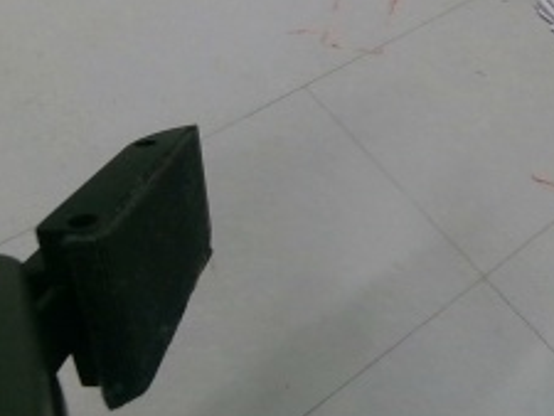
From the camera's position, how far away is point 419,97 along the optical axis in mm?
185

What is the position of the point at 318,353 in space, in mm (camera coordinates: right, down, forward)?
(11, 39, 142)

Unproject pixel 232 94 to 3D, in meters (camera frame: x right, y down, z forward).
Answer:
(-0.015, -0.040, 0.192)

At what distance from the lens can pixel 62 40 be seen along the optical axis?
8.38 inches

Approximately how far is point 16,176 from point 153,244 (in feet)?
0.362

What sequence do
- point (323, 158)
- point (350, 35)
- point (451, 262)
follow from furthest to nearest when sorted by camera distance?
1. point (350, 35)
2. point (323, 158)
3. point (451, 262)

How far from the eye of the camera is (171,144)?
101mm

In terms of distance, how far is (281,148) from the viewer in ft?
0.585

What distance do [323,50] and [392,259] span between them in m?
0.089

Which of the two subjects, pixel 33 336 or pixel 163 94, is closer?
pixel 33 336

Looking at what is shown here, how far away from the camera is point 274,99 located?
0.190 metres

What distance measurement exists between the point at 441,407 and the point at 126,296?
0.292 ft

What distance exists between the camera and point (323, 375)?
0.456ft

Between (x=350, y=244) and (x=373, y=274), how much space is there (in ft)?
0.038

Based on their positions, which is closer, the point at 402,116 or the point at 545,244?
the point at 545,244

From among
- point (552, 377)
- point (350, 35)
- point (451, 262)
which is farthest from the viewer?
point (350, 35)

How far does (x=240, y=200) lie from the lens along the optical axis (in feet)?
0.556

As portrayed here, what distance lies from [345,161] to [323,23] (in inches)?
2.60

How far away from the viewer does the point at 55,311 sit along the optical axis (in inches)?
3.15

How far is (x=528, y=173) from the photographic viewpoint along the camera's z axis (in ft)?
0.539

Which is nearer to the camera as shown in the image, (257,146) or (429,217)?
(429,217)

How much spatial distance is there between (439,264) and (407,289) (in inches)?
0.50

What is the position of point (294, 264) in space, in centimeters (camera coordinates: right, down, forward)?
(0.6, 1.6, 15.6)
